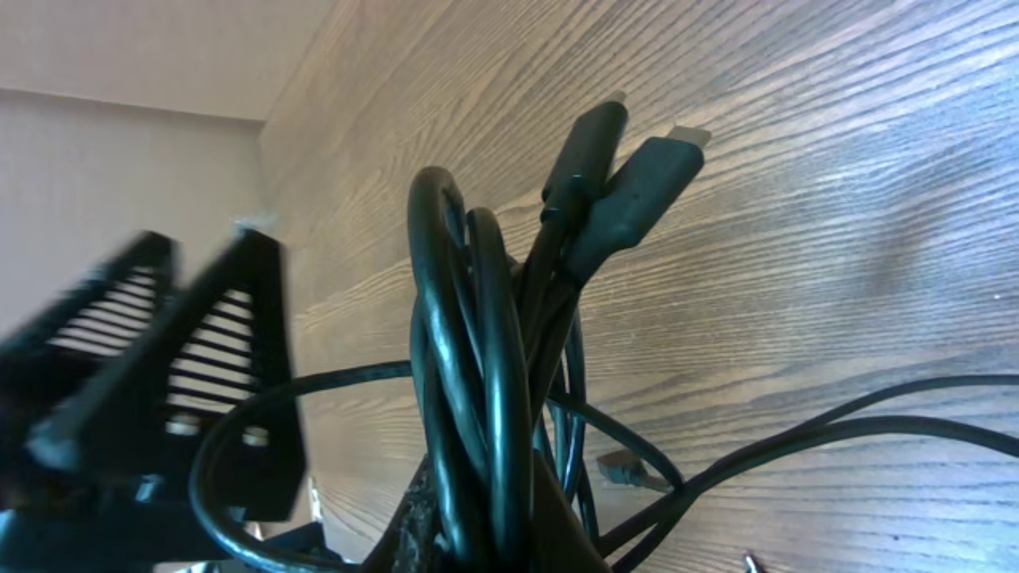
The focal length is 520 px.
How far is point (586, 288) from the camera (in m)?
0.40
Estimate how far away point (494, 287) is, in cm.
7.3
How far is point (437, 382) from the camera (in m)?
0.07
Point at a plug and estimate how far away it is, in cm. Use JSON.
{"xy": [648, 182], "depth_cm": 9.4}
